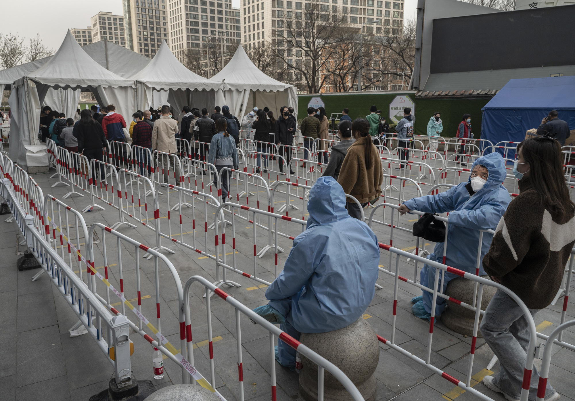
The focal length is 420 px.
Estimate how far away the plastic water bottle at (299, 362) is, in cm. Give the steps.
Edges: (298, 352), (298, 373)
Real span ≈ 17.2 cm
Apparent span = 373 - 352 = 21 px
Depth = focal length * real span / apparent span = 420 * 17.2 / 21 = 344.0 cm
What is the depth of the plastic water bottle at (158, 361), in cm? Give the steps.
Edges: (156, 347), (159, 379)
Real span ≈ 26.0 cm
Apparent span = sqrt((159 - 156)^2 + (379 - 347)^2) = 32 px
Depth = focal length * real span / apparent span = 420 * 26.0 / 32 = 341.2 cm
